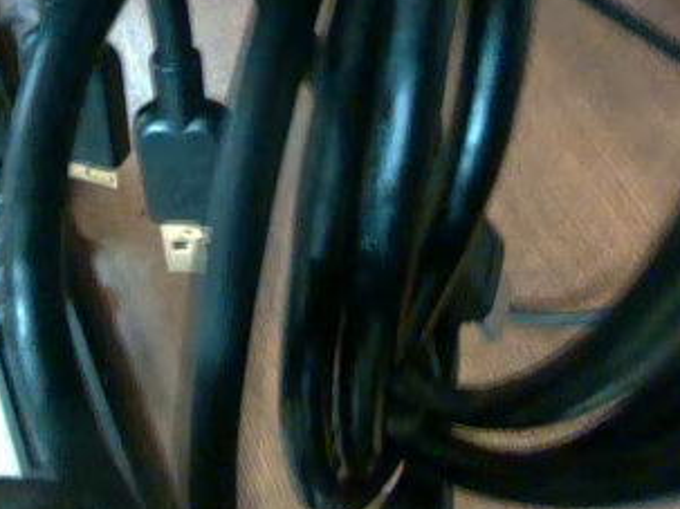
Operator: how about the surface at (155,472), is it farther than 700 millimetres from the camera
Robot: No.
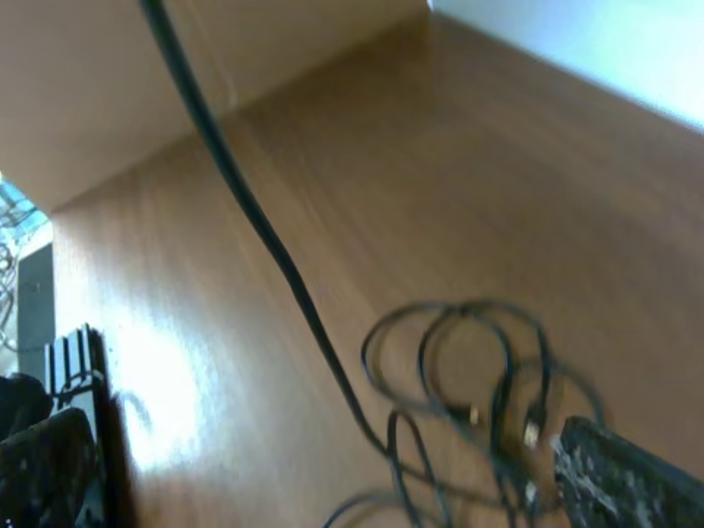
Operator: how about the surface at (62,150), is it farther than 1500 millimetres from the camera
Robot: No.
